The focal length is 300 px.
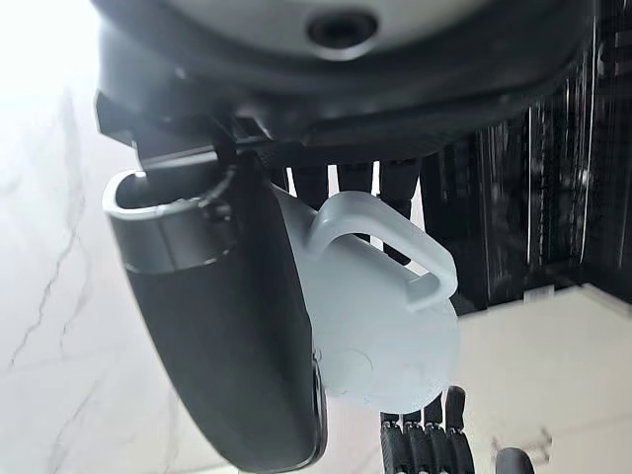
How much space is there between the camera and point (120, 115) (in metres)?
0.051

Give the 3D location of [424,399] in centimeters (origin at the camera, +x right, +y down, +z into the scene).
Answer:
(4.6, 6.5, 12.6)

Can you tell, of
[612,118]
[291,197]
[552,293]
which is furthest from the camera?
[552,293]

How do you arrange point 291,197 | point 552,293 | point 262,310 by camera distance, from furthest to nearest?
1. point 552,293
2. point 291,197
3. point 262,310

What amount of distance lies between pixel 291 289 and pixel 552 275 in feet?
1.966

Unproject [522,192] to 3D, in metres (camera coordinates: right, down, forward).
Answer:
(0.323, -0.084, 0.467)

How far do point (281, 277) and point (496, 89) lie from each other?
0.175 ft

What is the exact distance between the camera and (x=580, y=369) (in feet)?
1.908

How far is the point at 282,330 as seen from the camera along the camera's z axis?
6.8 centimetres

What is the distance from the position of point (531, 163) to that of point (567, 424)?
0.574m

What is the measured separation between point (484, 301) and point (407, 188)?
0.492 meters

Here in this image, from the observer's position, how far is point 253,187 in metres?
0.060

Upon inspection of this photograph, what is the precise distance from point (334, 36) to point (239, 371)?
0.211 feet

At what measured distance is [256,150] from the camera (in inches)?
2.41

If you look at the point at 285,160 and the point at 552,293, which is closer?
the point at 285,160

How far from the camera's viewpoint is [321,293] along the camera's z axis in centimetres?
10.2

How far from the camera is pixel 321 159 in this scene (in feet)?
0.250

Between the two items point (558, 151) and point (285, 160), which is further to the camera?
point (558, 151)

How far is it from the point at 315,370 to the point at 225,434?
0.032 m

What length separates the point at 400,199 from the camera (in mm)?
132

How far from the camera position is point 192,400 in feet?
0.215

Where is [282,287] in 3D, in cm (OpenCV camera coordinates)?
(-0.8, 1.0, 6.8)
